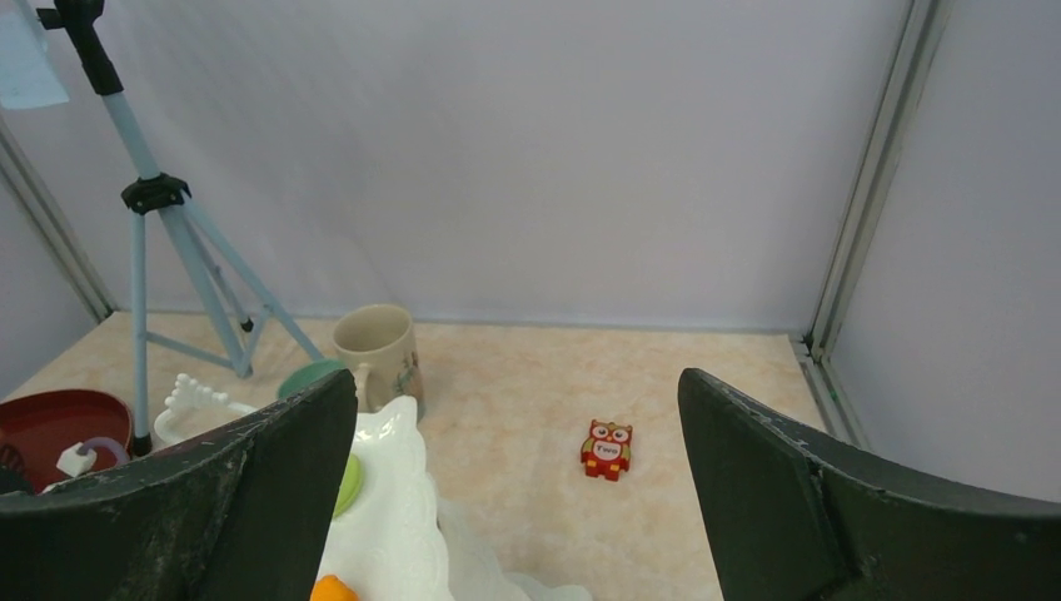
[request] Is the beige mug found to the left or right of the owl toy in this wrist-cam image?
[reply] left
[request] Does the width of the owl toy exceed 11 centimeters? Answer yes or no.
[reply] No
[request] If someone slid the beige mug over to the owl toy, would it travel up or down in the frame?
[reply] down
